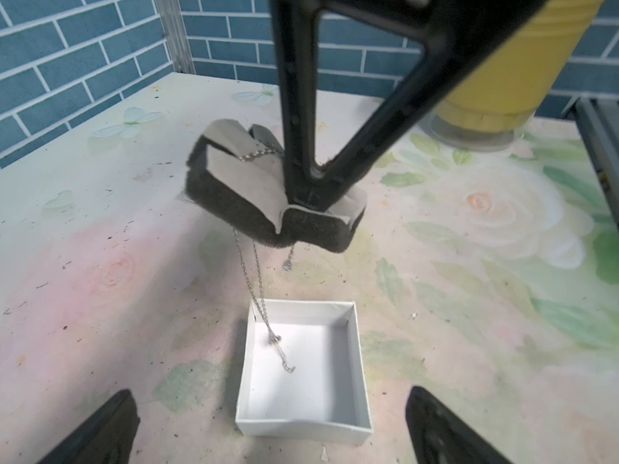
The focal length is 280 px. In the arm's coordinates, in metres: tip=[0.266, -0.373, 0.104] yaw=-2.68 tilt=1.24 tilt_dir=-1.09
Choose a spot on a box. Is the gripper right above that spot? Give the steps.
Box: at (310, 403)
Going straight down, the gripper lands at: (279, 445)
Offset right in the picture ≈ 0.020 m
Offset up in the picture ≈ 0.020 m
Picture right, in the arm's axes = (cos(yaw), sin(yaw)) = (cos(-2.68), sin(-2.68)) = (-0.895, -0.445)
Picture up, in the arm's axes = (-sin(yaw), cos(yaw)) = (0.445, -0.895)
Move = offset right × picture right + offset up × picture up = 0.020 × (-0.895, -0.445) + 0.020 × (0.445, -0.895) = (-0.009, -0.027) m
Goal = tip + move = (0.266, -0.373) + (-0.009, -0.027) = (0.257, -0.400) m
Length of the move = √((-0.009)² + (-0.027)²) = 0.028 m
Lined up (within 0.02 m)? 0.028 ≥ 0.02, so no
